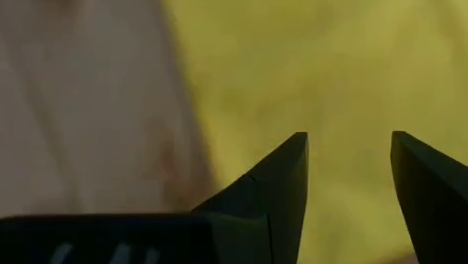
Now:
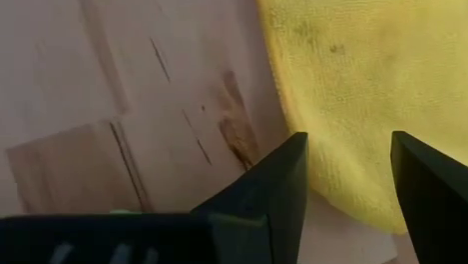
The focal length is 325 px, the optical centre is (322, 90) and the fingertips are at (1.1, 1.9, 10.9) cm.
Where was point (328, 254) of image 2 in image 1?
out of view
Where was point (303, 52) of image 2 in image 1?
[230, 117]
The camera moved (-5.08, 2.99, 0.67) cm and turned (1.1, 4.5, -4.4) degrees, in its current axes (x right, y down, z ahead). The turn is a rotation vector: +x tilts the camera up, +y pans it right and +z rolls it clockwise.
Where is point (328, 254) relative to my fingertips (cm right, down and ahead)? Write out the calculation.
In image 1: out of view, so can't triangulate
Estimated depth ~ 14.3 cm
Right of the camera = (x - centre x) * depth / focal length = (328 - 322) * 14.3 / 325 = 0.3 cm
Down from the camera = (y - centre y) * depth / focal length = (254 - 90) * 14.3 / 325 = 7.2 cm
Offset = (right, down, depth) - fingertips = (0.3, 7.2, 14.3) - (1.1, 1.9, 10.9) = (-0.8, 5.3, 3.4) cm
Would the fingertips close on that exact spot? no
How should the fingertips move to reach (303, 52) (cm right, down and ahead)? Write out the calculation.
In image 1: (230, 117)
Lens distortion: small
Without the rotation = (230, 117) rotated by (-1.1, -4.5, 4.4) degrees = (199, 116)
Parallax in x = 199 - 303 = -104 px
Pixels from centre = 199 - 322 = -123 px
Depth = (focal length * move right - pixels from centre * move ahead) / parallax = (325 * (-5.08) - (-123) * 0.67) / (-104) = (-1651 - (-82.41)) / (-104) = -1568.59 / (-104) = 15.1 cm
Right of the camera = (x - centre x) * depth / focal length = (303 - 322) * 15.1 / 325 = -0.9 cm
Down from the camera = (y - centre y) * depth / focal length = (52 - 90) * 15.1 / 325 = -1.8 cm
Offset = (right, down, depth) - fingertips = (-0.9, -1.8, 15.1) - (1.1, 1.9, 10.9) = (-2.0, -3.7, 4.2) cm
Would the fingertips close on that exact spot? no
